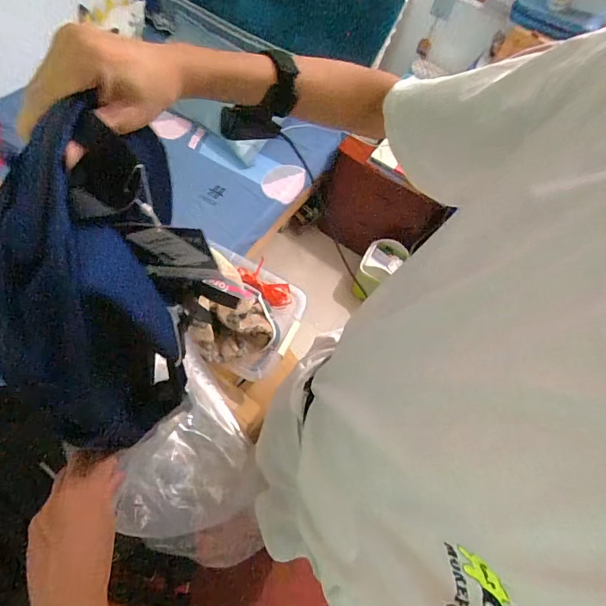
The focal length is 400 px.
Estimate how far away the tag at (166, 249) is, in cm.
42.6
